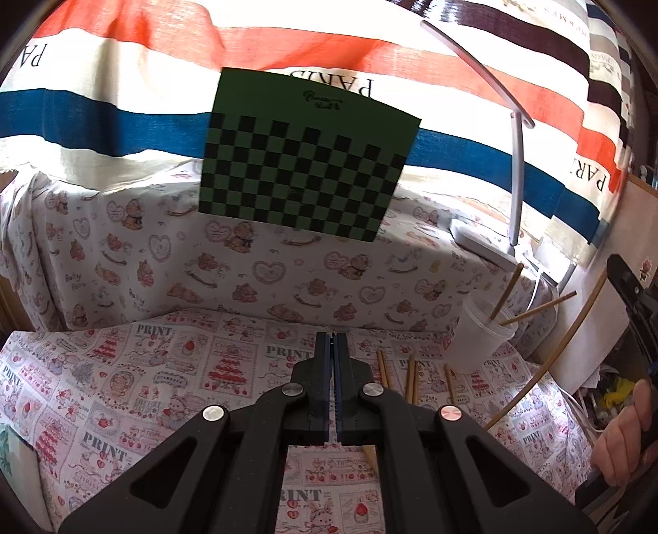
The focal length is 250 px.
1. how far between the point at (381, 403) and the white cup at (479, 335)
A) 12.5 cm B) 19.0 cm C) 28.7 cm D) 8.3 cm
C) 28.7 cm
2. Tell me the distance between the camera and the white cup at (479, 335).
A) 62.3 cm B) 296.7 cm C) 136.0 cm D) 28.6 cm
D) 28.6 cm
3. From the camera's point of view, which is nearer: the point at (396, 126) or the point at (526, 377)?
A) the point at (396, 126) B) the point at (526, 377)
A) the point at (396, 126)
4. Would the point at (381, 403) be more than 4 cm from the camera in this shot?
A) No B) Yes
B) Yes
